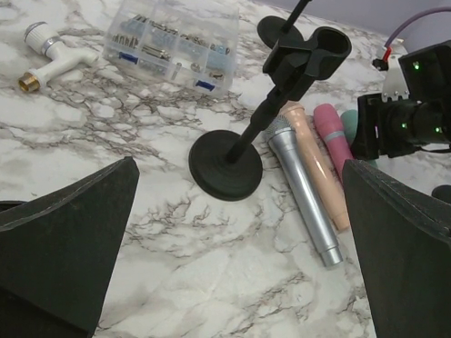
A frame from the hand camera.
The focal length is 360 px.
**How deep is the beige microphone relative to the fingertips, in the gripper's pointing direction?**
18.8cm

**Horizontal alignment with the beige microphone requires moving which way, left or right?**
Right

